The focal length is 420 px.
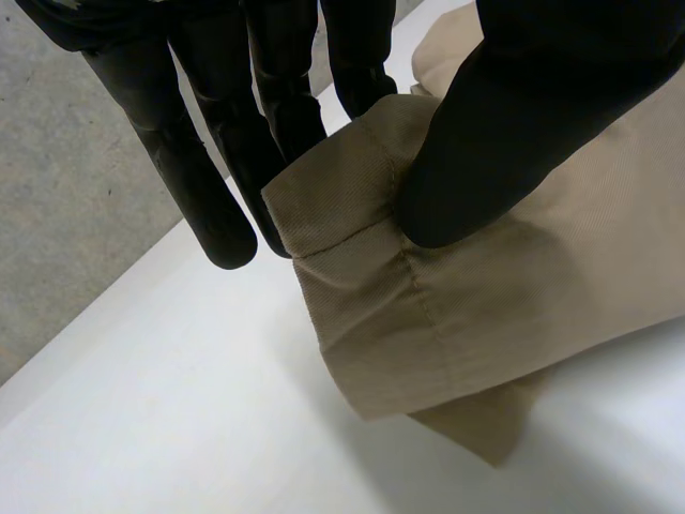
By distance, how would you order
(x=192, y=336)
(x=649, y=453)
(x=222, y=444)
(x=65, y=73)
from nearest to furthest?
(x=649, y=453) → (x=222, y=444) → (x=192, y=336) → (x=65, y=73)

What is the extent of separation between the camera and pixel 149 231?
0.664 metres

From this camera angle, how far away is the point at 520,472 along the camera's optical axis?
0.518ft

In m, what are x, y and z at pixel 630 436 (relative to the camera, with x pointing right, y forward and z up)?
(0.102, 0.147, -0.062)

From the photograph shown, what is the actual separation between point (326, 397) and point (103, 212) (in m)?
0.542

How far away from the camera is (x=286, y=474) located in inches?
8.58

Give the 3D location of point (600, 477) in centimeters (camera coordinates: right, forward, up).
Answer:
(8.9, 14.4, -7.5)

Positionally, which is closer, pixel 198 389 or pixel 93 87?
pixel 198 389

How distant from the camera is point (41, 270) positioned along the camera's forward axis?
23.81 inches

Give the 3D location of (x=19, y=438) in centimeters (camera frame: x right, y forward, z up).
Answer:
(-33.9, 43.7, -18.7)

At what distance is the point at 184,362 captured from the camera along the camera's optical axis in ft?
1.174

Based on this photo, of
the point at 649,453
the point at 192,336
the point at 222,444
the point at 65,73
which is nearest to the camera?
the point at 649,453

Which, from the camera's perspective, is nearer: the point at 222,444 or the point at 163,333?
the point at 222,444

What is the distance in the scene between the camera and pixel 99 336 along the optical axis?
520 millimetres

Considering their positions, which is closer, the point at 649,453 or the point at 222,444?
the point at 649,453

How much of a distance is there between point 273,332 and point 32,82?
506 mm

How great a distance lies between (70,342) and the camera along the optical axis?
57.4cm

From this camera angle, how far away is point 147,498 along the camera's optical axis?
264 mm

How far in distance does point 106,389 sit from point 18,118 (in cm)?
39.0

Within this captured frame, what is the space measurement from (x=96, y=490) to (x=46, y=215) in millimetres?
443

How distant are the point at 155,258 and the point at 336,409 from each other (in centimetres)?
47.9

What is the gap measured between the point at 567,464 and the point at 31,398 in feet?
1.907

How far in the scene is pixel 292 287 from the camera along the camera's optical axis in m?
0.347
